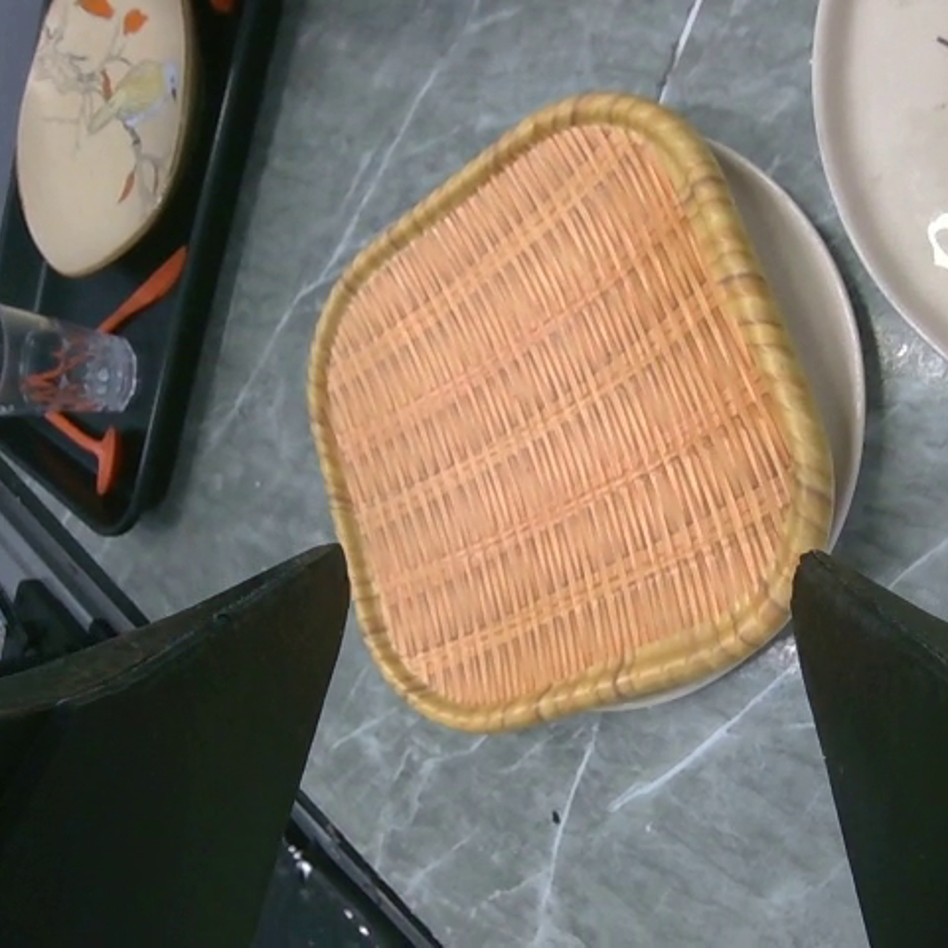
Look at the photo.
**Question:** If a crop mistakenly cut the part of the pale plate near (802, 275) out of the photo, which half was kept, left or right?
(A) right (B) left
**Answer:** B

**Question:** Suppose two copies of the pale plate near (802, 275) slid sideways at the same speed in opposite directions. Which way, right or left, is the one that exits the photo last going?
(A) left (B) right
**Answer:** A

